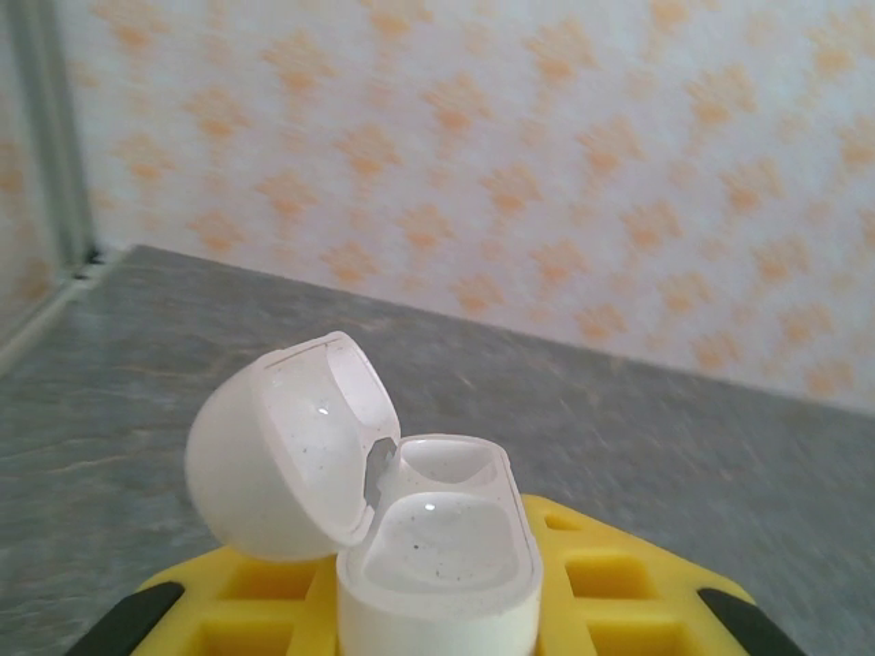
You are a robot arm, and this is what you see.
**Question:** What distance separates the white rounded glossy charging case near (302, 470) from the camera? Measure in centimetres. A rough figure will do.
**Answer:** 6 centimetres

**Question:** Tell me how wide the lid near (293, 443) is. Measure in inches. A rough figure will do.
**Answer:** 1 inch

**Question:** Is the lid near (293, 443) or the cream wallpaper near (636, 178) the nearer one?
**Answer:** The lid

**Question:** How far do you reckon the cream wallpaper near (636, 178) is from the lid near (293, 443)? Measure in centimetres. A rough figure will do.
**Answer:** 51 centimetres

